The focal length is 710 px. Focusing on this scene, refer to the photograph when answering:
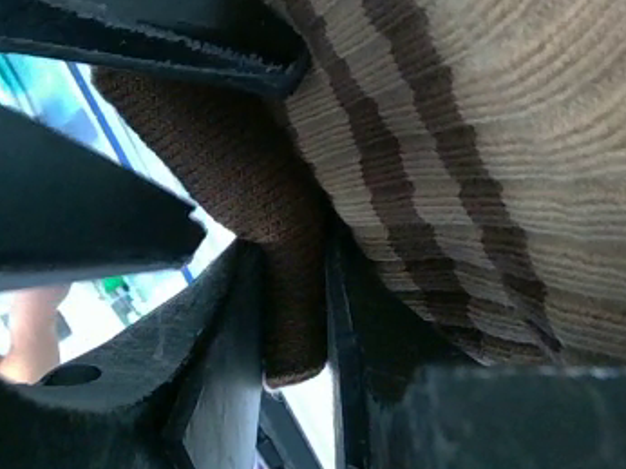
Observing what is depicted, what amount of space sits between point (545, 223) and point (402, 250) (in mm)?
37

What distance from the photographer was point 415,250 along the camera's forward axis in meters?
0.111

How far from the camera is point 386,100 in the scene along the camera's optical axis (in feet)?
0.314

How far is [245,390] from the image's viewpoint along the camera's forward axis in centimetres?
12.6

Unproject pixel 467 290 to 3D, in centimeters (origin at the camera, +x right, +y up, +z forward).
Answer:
(2.3, -0.8, 10.7)

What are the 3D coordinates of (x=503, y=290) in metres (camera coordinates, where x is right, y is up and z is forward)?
(0.026, -0.007, 0.098)

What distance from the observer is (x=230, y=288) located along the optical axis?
112mm

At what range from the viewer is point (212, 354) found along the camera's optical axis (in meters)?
0.094

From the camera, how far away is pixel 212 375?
0.307ft

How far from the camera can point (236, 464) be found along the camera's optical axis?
0.115m

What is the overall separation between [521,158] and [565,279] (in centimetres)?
1.6

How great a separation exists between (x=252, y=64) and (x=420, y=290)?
45 mm

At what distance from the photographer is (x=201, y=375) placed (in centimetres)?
8.7

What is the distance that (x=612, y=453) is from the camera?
0.033 metres

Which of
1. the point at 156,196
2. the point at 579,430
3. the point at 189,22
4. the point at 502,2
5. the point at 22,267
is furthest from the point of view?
the point at 156,196

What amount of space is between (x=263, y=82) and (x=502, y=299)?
1.87 inches

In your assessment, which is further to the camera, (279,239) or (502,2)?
(279,239)

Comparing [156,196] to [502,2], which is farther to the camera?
[156,196]

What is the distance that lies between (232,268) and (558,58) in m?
0.070

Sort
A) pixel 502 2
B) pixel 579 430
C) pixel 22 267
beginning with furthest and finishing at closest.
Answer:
pixel 22 267, pixel 502 2, pixel 579 430

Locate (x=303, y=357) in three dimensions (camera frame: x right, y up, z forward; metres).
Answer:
(-0.002, -0.023, 0.140)

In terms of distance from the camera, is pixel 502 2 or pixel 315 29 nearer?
pixel 502 2

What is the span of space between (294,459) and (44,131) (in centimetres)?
24.7
